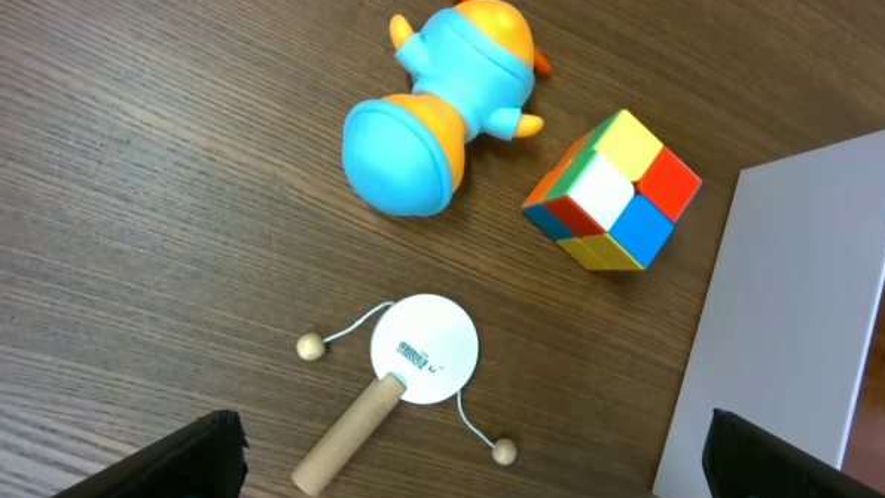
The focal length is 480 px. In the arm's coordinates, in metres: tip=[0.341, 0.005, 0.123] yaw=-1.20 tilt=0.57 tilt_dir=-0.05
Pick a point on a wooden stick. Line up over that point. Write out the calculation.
Wooden stick: at (378, 399)
Where the gripper would land: (402, 355)
Gap right in the picture ≈ -0.010 m
Gap up in the picture ≈ -0.018 m
Picture right, in the arm's axes = (cos(yaw), sin(yaw)) = (cos(-1.20), sin(-1.20)) = (0.362, -0.932)
Picture up, in the arm's axes = (-sin(yaw), cos(yaw)) = (0.932, 0.362)
Move = gap right · picture right + gap up · picture up = -0.010 · (0.362, -0.932) + (-0.018) · (0.932, 0.362) = (-0.020, 0.003) m
Target = tip + move = (0.341, 0.005) + (-0.020, 0.003) = (0.321, 0.008) m
Distance to move = √((-0.020)² + 0.003²) = 0.02022 m
Lined up before moving (within 0.02 m)? 0.02022 ≥ 0.02, so no
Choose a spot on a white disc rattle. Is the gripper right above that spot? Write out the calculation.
White disc rattle: at (424, 342)
Where the gripper would land: (402, 355)
Gap right in the picture ≈ 0.011 m
Gap up in the picture ≈ 0.005 m
Picture right, in the arm's axes = (cos(yaw), sin(yaw)) = (cos(-1.20), sin(-1.20)) = (0.362, -0.932)
Picture up, in the arm's axes = (-sin(yaw), cos(yaw)) = (0.932, 0.362)
Move = gap right · picture right + gap up · picture up = 0.011 · (0.362, -0.932) + 0.005 · (0.932, 0.362) = (0.009, -0.008) m
Target = tip + move = (0.341, 0.005) + (0.009, -0.008) = (0.350, -0.003) m
Distance to move = √(0.009² + (-0.008)²) = 0.012 m
Lined up (within 0.02 m)? 0.012 < 0.02, so yes
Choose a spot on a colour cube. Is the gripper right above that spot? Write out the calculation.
Colour cube: at (606, 204)
Where the gripper would land: (402, 355)
Gap right in the picture ≈ 0.079 m
Gap up in the picture ≈ 0.066 m
Picture right, in the arm's axes = (cos(yaw), sin(yaw)) = (cos(-1.20), sin(-1.20)) = (0.362, -0.932)
Picture up, in the arm's axes = (-sin(yaw), cos(yaw)) = (0.932, 0.362)
Move = gap right · picture right + gap up · picture up = 0.079 · (0.362, -0.932) + 0.066 · (0.932, 0.362) = (0.090, -0.050) m
Target = tip + move = (0.341, 0.005) + (0.090, -0.050) = (0.431, -0.045) m
Distance to move = √(0.090² + (-0.050)²) = 0.103 m
Lined up (within 0.02 m)? 0.103 ≥ 0.02, so no
